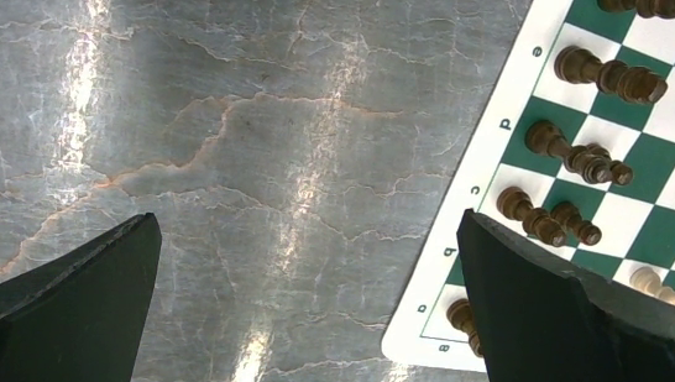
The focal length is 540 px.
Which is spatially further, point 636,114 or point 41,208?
point 636,114

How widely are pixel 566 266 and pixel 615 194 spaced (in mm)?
228

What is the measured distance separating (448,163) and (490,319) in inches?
5.90

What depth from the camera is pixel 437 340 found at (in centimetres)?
31.9

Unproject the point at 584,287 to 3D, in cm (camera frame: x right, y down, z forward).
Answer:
(4.2, 1.6, 9.4)

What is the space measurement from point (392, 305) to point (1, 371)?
24.5cm

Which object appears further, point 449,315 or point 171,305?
point 449,315

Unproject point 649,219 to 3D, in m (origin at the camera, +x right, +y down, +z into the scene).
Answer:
(0.182, 0.016, 0.320)

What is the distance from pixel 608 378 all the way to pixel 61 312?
0.085m

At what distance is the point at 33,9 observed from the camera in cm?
19.3

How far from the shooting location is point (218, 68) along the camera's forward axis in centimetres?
22.0

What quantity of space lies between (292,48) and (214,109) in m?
0.043

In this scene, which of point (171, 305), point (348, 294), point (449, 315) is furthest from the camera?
point (449, 315)

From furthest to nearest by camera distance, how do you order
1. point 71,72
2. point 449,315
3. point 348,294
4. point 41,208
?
point 449,315
point 348,294
point 41,208
point 71,72

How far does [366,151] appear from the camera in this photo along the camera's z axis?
0.255 meters

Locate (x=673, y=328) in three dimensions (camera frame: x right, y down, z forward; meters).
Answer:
(0.045, 0.018, 0.074)

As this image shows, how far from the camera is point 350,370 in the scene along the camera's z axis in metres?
0.314

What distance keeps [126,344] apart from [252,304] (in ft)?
0.519

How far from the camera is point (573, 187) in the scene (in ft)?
0.967

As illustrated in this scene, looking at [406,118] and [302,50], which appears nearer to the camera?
[302,50]

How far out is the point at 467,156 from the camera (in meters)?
0.270

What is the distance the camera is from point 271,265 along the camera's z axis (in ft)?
0.884

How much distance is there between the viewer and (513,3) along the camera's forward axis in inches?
9.50
